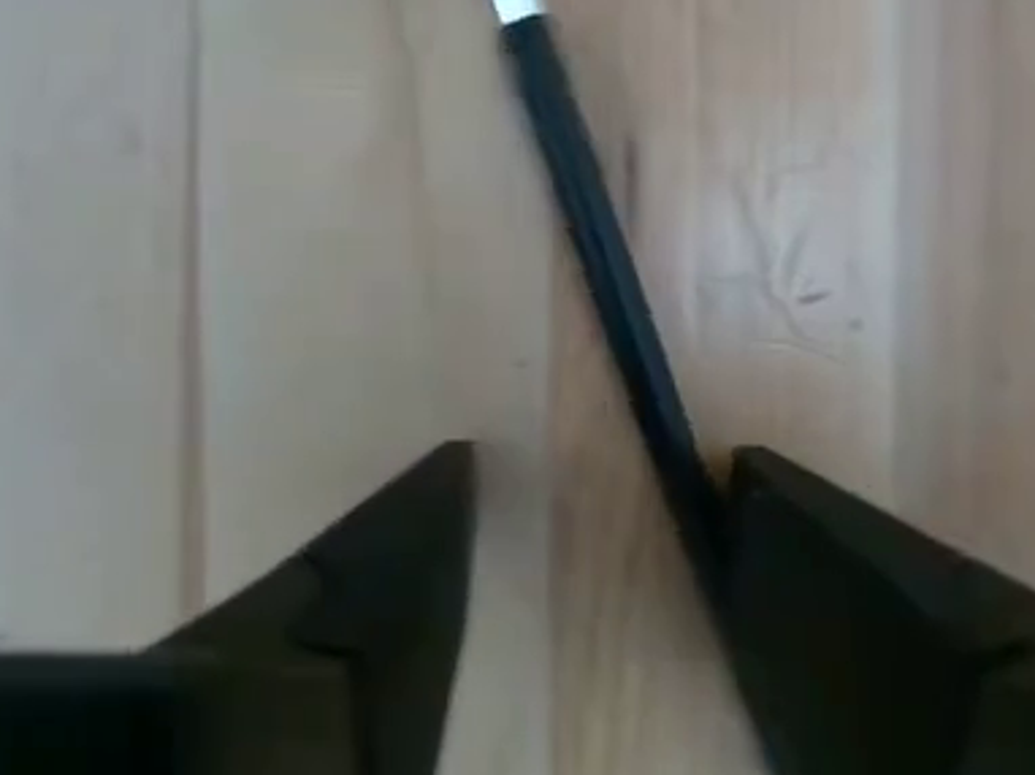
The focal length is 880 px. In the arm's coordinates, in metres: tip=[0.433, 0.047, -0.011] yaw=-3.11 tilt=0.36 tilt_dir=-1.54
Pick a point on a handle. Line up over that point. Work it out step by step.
Handle: pixel (632, 353)
Going straight down, the gripper lands at: (606, 478)
Error right in the image: about 0.004 m
Error up in the image: about 0.016 m
Image right, in the arm's axes = (cos(yaw), sin(yaw)) = (cos(-3.11), sin(-3.11)) = (-1.000, -0.032)
Image up, in the arm's axes = (-sin(yaw), cos(yaw)) = (0.032, -1.000)
Move = error right * image right + error up * image up = 0.004 * (-1.000, -0.032) + 0.016 * (0.032, -1.000) = (-0.003, -0.016) m
Target = tip + move = (0.433, 0.047) + (-0.003, -0.016) = (0.430, 0.031) m
Length of the move = sqrt((-0.003)^2 + (-0.016)^2) = 0.016 m
Lined up to begin with (within 0.02 m)? 0.016 < 0.02, so yes
